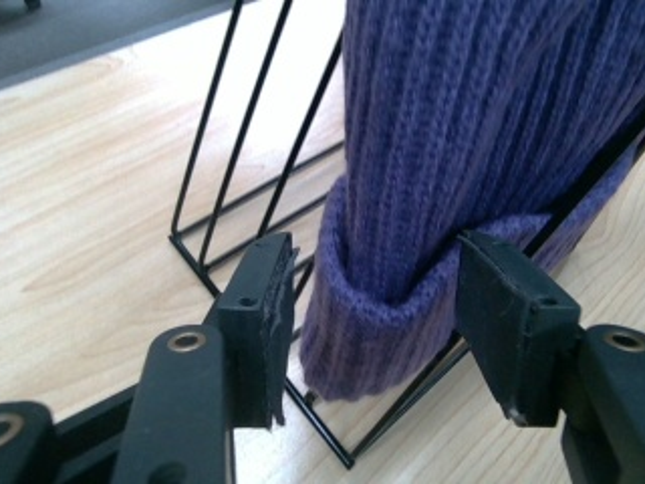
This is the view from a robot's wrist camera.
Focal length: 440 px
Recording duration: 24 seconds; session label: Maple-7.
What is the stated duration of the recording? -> The stated duration of the recording is 24 seconds.
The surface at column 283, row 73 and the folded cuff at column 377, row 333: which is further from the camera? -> My answer is the surface at column 283, row 73.
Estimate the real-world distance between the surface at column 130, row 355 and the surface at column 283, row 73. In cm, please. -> 25.1 centimeters or so.
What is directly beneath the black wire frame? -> The black wire frame is on a light surface with a wood-grain appearance.
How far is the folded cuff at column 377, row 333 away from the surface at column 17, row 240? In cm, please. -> Around 23.7 centimeters.
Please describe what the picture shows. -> The picture shows a purple ribbed knitted item with a folded edge within a black wire frame on a light wood-grain surface, with the dark jaws of a gripper on either side.
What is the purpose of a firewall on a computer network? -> A firewall monitors network traffic and blocks connections that its security rules do not permit.
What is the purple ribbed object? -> It is a knitted fabric item with a folded edge.
